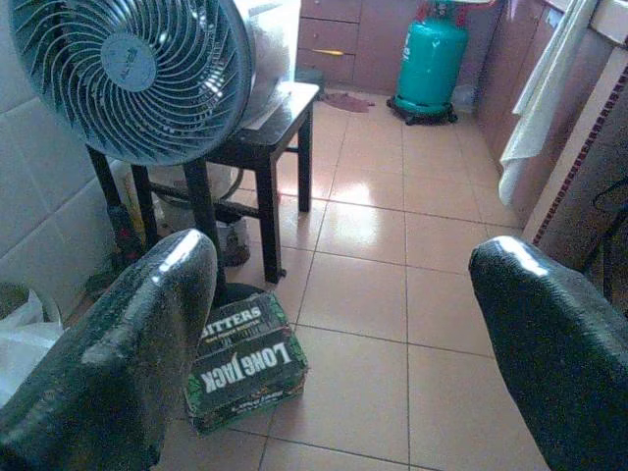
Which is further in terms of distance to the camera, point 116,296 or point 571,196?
point 571,196

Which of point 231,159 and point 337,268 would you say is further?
point 337,268

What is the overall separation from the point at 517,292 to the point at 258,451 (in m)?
0.793

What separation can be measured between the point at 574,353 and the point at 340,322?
91.5cm

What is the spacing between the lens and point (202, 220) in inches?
28.06

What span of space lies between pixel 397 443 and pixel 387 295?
0.356m

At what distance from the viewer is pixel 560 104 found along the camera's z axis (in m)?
1.089

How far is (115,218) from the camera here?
0.929m

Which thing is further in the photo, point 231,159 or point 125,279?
point 231,159

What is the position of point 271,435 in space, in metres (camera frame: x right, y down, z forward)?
(-0.086, 0.399, 0.764)

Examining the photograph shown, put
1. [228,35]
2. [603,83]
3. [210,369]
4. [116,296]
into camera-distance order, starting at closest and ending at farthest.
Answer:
1. [116,296]
2. [228,35]
3. [210,369]
4. [603,83]

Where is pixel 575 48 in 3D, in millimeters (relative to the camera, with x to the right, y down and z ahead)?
(645, -450, 977)

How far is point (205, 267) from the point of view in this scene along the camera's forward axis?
91 mm

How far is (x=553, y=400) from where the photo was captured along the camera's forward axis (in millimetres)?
69

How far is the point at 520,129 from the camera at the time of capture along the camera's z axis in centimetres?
111.6

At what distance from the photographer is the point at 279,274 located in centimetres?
104.0

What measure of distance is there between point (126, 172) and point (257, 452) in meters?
0.704

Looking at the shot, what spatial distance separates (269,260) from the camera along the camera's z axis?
3.273ft

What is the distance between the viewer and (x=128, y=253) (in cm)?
99.3

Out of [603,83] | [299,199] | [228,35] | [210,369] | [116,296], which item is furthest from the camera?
[299,199]

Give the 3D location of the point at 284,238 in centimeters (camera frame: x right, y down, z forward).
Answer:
(-9.4, 2.7, 118.7)

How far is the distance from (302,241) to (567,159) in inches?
28.87

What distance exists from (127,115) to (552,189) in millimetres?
1041
